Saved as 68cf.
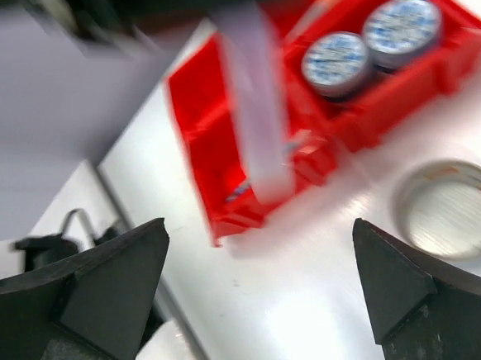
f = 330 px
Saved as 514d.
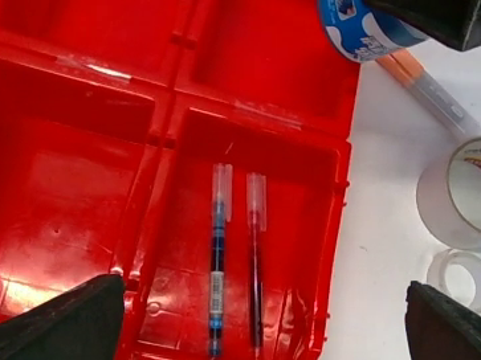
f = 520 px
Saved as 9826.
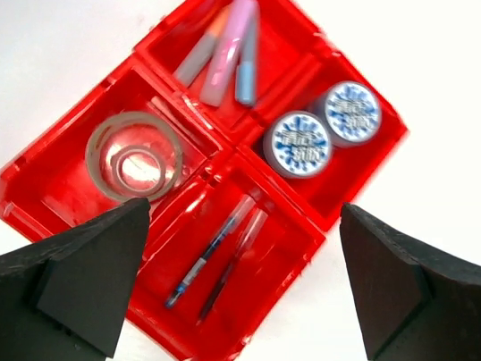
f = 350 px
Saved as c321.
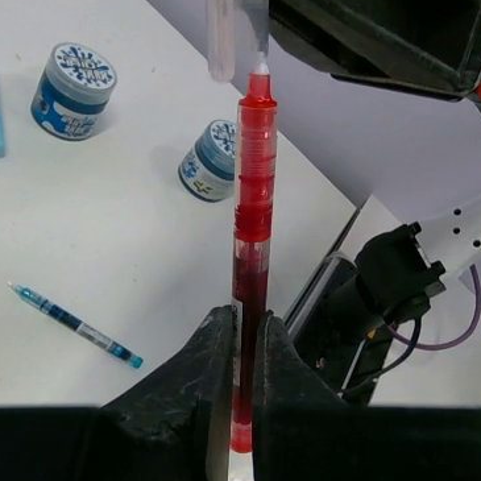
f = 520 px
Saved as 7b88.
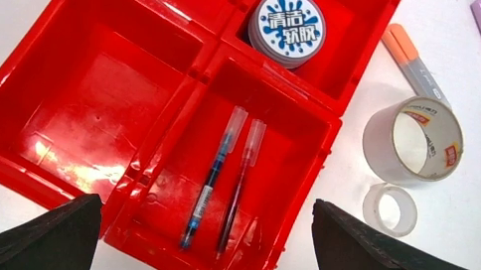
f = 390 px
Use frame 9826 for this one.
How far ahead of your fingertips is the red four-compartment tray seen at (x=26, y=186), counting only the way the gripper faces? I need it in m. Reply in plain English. Something like 0.091 meters.
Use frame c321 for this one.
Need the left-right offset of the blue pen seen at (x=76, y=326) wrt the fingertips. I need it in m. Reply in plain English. Roughly 0.149 meters to the left for the blue pen seen at (x=76, y=326).
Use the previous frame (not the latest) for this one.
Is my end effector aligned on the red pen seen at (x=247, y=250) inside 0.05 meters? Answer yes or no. yes
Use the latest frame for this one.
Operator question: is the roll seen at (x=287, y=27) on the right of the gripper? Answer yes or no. yes
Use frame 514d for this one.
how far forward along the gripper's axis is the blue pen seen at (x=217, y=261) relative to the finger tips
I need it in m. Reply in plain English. 0.140 meters ahead.
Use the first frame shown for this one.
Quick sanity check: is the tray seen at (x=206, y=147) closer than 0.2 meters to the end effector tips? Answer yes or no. no
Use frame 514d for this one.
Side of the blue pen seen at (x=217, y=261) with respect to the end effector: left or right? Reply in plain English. Pretty sure it's left.
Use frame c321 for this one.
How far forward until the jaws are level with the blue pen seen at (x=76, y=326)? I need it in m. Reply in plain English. 0.144 meters in the pointing direction.
